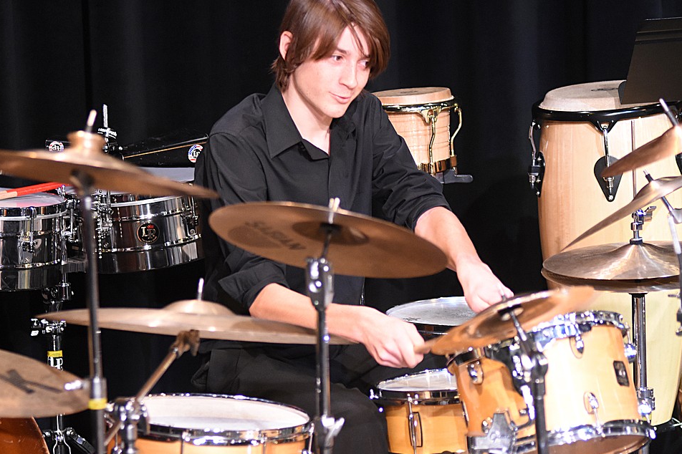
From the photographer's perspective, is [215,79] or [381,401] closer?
[381,401]

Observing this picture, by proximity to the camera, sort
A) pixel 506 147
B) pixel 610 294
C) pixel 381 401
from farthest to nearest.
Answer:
1. pixel 506 147
2. pixel 610 294
3. pixel 381 401

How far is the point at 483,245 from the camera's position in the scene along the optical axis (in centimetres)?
727

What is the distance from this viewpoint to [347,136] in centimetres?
529

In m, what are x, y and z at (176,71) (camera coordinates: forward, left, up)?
(7.23, 0.56, 0.53)

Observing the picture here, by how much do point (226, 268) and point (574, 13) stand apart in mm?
2223

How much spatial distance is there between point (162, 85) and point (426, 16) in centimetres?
94

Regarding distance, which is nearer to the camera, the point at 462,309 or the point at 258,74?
the point at 462,309

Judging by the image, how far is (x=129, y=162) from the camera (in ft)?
20.8

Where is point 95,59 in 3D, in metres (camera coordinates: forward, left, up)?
(7.14, 0.83, 0.57)

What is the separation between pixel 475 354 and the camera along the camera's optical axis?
4.07 metres

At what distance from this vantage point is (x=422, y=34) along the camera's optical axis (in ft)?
23.3

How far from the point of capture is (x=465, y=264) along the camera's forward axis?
475 cm

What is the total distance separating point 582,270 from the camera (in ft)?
16.0

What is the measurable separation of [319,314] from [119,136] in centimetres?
362

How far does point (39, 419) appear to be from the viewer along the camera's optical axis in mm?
7215

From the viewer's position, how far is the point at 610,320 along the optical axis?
14.0 ft

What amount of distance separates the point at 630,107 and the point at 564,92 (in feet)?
1.25

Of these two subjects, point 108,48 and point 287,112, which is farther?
point 108,48

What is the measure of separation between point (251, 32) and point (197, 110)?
0.34 metres

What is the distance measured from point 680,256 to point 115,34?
10.6ft

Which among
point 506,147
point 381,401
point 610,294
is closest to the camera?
point 381,401

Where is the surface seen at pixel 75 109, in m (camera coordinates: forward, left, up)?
(7.16, 0.90, 0.40)
